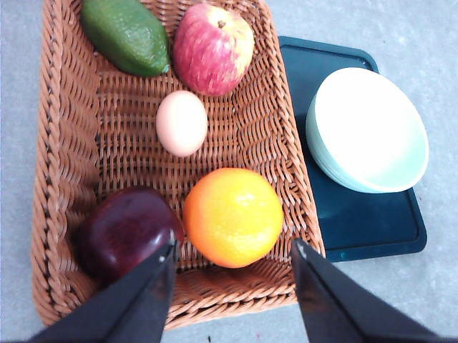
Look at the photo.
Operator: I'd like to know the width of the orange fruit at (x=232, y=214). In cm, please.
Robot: About 7.4 cm.
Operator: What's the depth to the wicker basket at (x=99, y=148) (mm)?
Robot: About 273 mm.
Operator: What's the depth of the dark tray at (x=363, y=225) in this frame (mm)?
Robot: About 356 mm.
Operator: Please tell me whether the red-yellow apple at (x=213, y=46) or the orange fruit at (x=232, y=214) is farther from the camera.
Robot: The red-yellow apple.
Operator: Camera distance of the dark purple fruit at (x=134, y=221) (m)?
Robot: About 0.206 m.
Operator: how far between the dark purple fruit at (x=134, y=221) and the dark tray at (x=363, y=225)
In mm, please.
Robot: About 253 mm.
